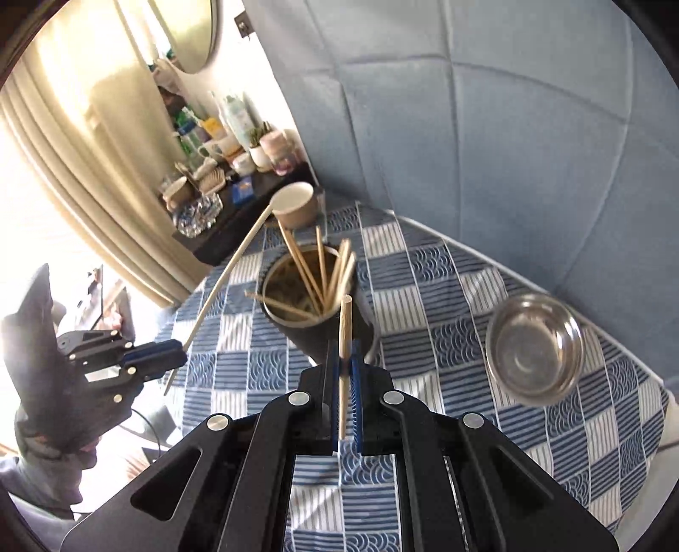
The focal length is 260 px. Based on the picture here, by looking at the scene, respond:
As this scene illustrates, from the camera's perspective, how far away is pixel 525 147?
0.21m

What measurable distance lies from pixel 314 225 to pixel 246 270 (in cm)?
17.5

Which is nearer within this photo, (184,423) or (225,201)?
(184,423)

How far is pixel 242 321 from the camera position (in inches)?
18.19

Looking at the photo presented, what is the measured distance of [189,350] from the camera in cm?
45.5

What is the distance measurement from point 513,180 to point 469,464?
0.33 m

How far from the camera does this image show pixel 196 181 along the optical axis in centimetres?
65.4

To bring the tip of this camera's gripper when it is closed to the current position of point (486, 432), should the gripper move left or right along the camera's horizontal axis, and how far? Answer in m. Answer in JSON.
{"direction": "right", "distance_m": 0.042}

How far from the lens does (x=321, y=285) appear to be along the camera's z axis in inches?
12.19

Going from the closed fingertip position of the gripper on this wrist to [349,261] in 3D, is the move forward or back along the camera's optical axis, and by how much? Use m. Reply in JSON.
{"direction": "forward", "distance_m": 0.133}

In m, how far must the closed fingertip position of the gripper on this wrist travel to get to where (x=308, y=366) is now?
0.28

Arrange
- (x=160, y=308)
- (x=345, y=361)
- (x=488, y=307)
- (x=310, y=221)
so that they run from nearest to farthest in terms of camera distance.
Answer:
(x=345, y=361)
(x=488, y=307)
(x=310, y=221)
(x=160, y=308)

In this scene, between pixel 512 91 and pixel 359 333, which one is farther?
pixel 359 333

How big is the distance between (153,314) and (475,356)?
1.25 meters

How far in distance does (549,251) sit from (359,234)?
348 mm

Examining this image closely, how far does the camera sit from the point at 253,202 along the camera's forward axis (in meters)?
0.56

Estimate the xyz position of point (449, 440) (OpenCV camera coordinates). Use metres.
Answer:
(0.034, 0.049, 0.066)

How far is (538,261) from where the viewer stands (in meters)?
0.31

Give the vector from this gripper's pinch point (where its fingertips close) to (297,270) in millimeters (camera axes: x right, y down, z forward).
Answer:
(-50, -50, 178)

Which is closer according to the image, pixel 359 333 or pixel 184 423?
pixel 359 333

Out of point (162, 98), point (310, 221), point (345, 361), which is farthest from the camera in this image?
point (162, 98)

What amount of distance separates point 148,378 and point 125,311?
230.7 centimetres

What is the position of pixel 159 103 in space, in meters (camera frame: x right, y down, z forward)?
(-0.707, -0.703, 0.661)

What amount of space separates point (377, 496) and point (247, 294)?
420 mm

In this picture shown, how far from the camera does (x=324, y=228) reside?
545 millimetres

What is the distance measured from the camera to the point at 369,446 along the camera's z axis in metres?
0.07

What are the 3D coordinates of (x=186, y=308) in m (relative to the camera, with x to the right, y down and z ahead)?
(-0.348, 0.060, 0.522)
